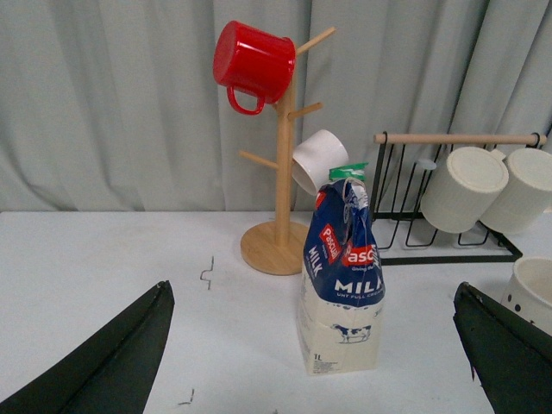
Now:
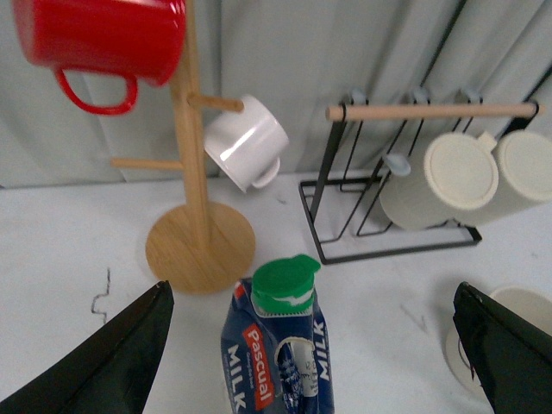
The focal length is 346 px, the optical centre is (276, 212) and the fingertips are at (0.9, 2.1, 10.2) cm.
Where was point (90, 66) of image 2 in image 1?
[245, 86]
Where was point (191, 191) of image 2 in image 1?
[280, 187]
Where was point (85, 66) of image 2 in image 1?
[243, 86]
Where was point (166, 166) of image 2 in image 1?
[268, 163]
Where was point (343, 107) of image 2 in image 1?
[385, 134]
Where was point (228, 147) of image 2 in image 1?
[309, 157]
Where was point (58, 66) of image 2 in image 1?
[231, 83]
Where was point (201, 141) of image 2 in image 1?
[291, 149]
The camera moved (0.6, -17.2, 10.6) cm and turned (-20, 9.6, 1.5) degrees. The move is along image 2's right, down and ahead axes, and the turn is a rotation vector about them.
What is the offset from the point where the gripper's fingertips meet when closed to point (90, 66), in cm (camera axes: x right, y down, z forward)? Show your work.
In image 1: (245, 86)
Lens distortion: small
With the camera's turn undone = (245, 86) rotated by (20, -9.6, -1.5) degrees = (164, -85)
Disparity in y = -85 - 66 = -151 px
Pixels from centre = -85 - 212 = -297 px
Depth = (focal length * move down - pixels from centre * move ahead) / disparity = (346 * (-17.2) - (-297) * 10.6) / (-151) = (-5951.2 - (-3148.2)) / (-151) = -2803 / (-151) = 18.6 cm
Right of the camera ≈ -10.2 cm
Down from the camera ≈ -7.9 cm
From the fingertips = (right, down, depth) - fingertips = (-10.2, -7.9, 18.6) - (0.9, 2.1, 10.2) = (-11.1, -10.0, 8.4) cm
Between the fingers? no
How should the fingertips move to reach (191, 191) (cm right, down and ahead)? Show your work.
In image 1: (280, 187)
Lens distortion: small
With the camera's turn undone = (280, 187) rotated by (20, -9.6, -1.5) degrees = (216, 56)
Disparity in y = 56 - 191 = -135 px
Pixels from centre = 56 - 212 = -156 px
Depth = (focal length * move down - pixels from centre * move ahead) / disparity = (346 * (-17.2) - (-156) * 10.6) / (-135) = (-5951.2 - (-1653.6)) / (-135) = -4297.6 / (-135) = 31.8 cm
Right of the camera = (x - centre x) * depth / focal length = (191 - 276) * 31.8 / 346 = -7.8 cm
Down from the camera = (y - centre y) * depth / focal length = (191 - 212) * 31.8 / 346 = -1.9 cm
From the fingertips = (right, down, depth) - fingertips = (-7.8, -1.9, 31.8) - (0.9, 2.1, 10.2) = (-8.7, -4.0, 21.6) cm
Between the fingers? no
